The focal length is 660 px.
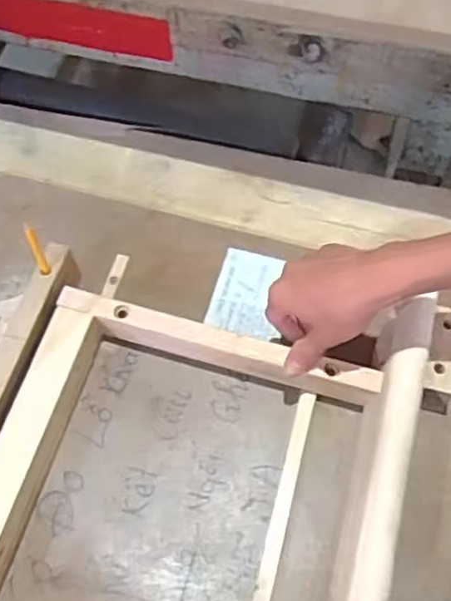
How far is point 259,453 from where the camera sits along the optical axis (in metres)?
0.60

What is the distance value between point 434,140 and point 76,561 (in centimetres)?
60.0

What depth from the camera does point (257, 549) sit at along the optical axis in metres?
0.56

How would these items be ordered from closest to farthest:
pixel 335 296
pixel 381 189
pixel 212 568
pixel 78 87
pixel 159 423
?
1. pixel 335 296
2. pixel 212 568
3. pixel 159 423
4. pixel 381 189
5. pixel 78 87

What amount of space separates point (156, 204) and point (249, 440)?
280mm

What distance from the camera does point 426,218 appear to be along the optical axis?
0.72 metres

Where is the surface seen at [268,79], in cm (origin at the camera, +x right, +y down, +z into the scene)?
(4.9, -26.0, 76.6)

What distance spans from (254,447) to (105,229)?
0.915ft

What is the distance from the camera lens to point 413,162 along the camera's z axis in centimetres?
83.5

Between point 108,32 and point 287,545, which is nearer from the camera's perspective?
point 287,545

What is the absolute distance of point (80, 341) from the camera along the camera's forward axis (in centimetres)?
58.9

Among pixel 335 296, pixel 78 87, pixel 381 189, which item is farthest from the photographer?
pixel 78 87

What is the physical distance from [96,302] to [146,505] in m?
0.18

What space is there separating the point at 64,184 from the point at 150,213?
107 mm

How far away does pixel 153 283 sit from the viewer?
672 mm

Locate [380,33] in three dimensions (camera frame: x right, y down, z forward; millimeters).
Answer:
(122, -211, 518)

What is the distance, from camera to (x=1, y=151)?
2.515 feet

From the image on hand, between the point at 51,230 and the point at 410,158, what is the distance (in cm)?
45.0

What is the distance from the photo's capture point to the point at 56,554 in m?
0.56

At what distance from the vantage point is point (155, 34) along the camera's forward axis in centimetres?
75.0

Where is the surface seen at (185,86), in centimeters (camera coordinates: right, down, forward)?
(-5.0, -26.4, 80.2)

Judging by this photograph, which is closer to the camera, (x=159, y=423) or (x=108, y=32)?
(x=159, y=423)
